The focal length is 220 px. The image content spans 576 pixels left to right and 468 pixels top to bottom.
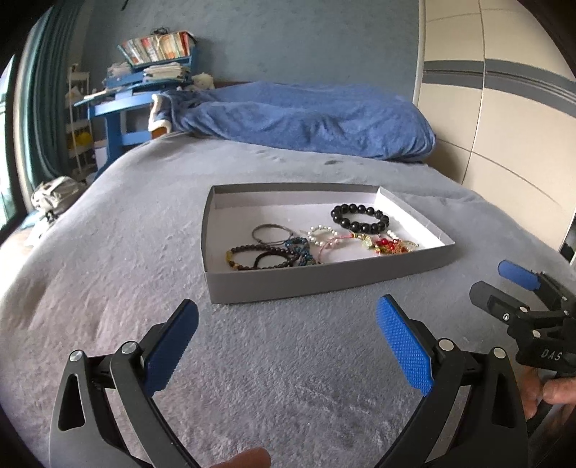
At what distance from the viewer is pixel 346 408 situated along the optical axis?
10.7cm

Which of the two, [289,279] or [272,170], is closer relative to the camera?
[289,279]

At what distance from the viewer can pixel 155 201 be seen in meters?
0.32

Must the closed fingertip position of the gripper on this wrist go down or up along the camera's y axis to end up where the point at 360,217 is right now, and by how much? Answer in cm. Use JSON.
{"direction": "up", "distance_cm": 6.7}

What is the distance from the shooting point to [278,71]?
1.35m

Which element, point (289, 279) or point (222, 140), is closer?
point (289, 279)

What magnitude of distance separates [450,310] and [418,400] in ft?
0.38

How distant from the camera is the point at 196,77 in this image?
3.914 ft

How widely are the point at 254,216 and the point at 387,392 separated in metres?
0.26

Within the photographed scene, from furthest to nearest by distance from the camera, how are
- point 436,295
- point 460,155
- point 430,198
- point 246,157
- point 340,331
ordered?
point 460,155 > point 246,157 > point 430,198 > point 436,295 > point 340,331

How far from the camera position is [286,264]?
21.7cm

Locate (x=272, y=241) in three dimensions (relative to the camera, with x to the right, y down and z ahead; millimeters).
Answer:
(-19, 4, 259)

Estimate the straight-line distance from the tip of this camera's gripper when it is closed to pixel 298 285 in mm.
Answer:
50

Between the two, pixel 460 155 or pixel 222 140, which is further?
pixel 460 155

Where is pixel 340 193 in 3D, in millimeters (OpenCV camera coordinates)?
(88, -75, 364)

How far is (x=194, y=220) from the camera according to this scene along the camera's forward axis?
28.4cm

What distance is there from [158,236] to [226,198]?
11.5 centimetres

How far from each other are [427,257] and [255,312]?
7.66 inches

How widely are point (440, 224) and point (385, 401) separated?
1.224ft

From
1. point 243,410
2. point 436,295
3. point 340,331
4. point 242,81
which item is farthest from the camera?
point 242,81

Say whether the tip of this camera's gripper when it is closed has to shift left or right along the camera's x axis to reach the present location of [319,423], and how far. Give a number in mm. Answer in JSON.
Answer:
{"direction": "right", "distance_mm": 19}

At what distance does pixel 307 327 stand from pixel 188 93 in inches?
49.83

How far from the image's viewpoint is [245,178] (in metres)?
0.45

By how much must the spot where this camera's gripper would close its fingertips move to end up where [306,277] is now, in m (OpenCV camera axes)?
(0.014, -0.003, 0.045)

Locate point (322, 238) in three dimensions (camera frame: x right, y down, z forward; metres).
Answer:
(0.042, 0.000, 0.268)

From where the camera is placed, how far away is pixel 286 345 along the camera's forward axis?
0.487 feet

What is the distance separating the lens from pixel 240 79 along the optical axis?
1351 millimetres
